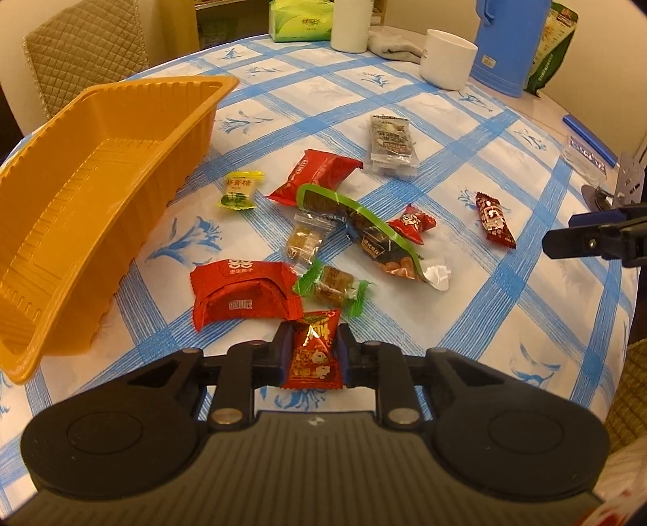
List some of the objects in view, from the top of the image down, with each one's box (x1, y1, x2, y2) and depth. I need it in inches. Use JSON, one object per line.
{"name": "white cylindrical container", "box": [331, 0, 373, 53], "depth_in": 15.5}
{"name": "green tissue pack", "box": [269, 0, 334, 42], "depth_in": 17.1}
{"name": "white mug", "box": [420, 30, 478, 90], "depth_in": 13.7}
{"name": "clear seaweed snack packet", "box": [367, 115, 419, 178], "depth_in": 9.6}
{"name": "yellow candy packet", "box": [220, 171, 264, 210], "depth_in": 8.6}
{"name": "black green snack bag", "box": [297, 184, 429, 283], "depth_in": 7.2}

